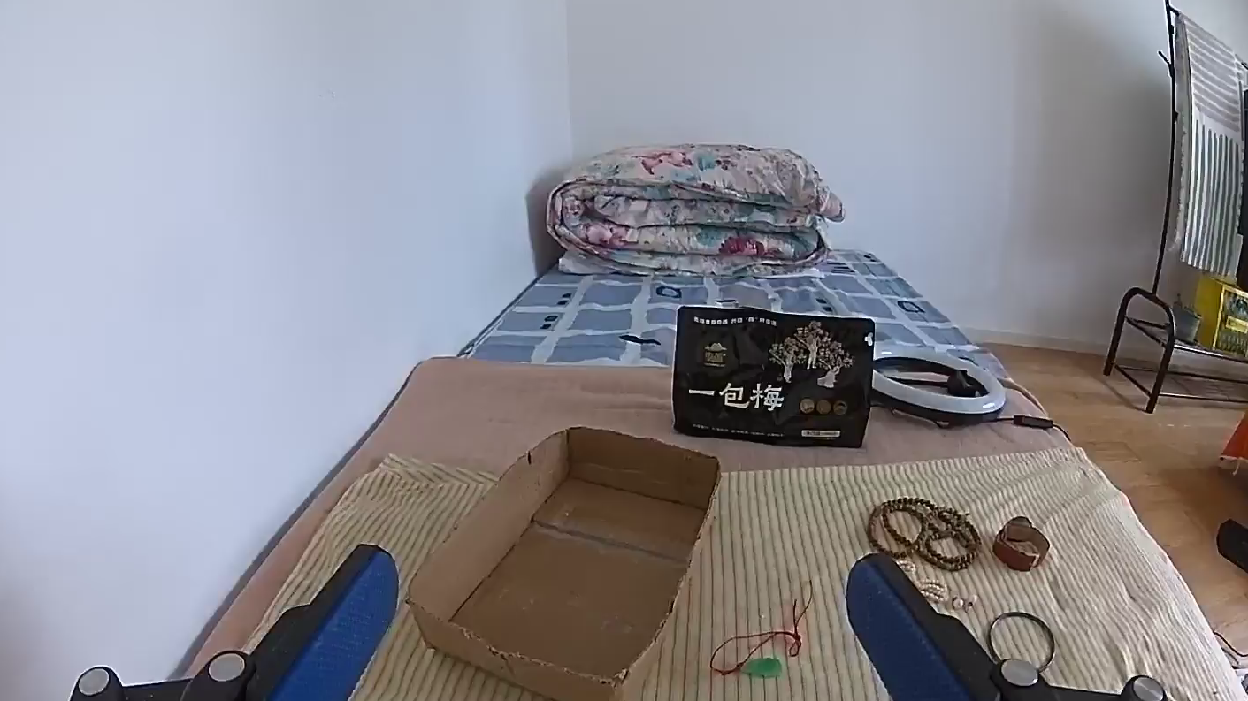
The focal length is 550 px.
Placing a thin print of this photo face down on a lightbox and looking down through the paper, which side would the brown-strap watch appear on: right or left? left
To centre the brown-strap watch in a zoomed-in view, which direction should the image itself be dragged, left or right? left
